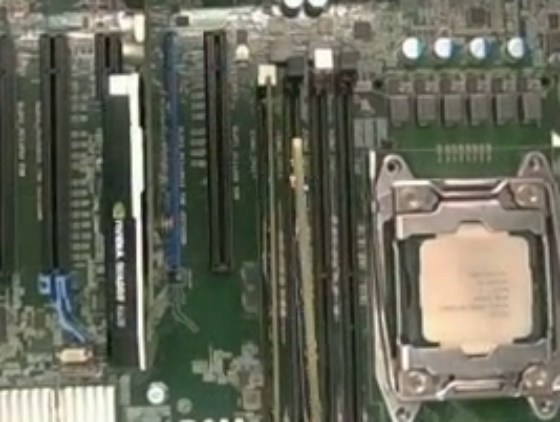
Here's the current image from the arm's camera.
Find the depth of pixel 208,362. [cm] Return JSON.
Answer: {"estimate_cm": 31.9}
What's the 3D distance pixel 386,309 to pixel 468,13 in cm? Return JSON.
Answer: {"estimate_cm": 12.0}
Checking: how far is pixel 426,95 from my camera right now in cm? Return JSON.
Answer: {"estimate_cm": 32.1}
